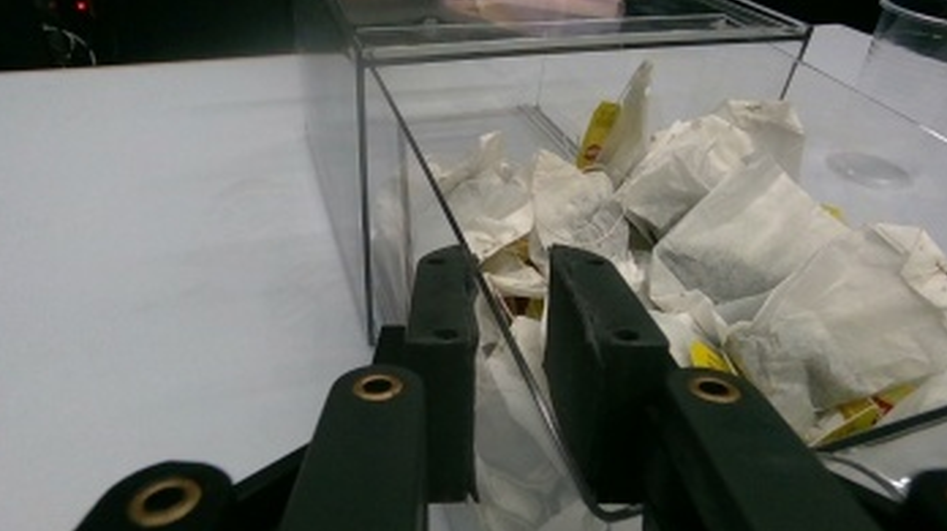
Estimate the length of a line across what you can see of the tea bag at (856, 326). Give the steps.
Real size ≈ 3.9 cm
Endpoints: (830, 243), (877, 391)
Apparent size = √((877 - 830)² + (391 - 243)²) = 155 px
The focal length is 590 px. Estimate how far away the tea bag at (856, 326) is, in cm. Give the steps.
Depth = focal length × real size / apparent size = 590 × 3.9 / 155 = 14.8 cm
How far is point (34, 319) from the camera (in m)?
0.225
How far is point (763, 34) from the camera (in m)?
0.192
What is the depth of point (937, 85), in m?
0.302
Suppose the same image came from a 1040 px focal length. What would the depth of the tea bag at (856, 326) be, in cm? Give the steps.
Depth = focal length × real size / apparent size = 1040 × 3.9 / 155 = 26.2 cm
